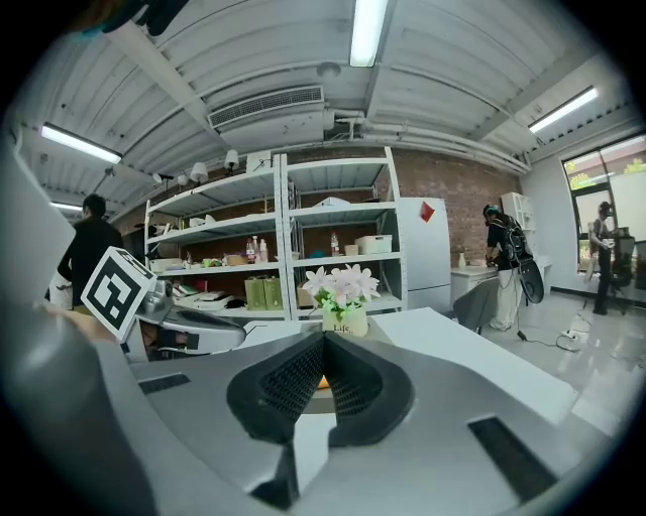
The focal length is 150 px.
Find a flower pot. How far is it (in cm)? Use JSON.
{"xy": [353, 323], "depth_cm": 36.0}
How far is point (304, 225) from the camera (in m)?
1.771
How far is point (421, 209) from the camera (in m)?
1.216
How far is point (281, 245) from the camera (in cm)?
121.3
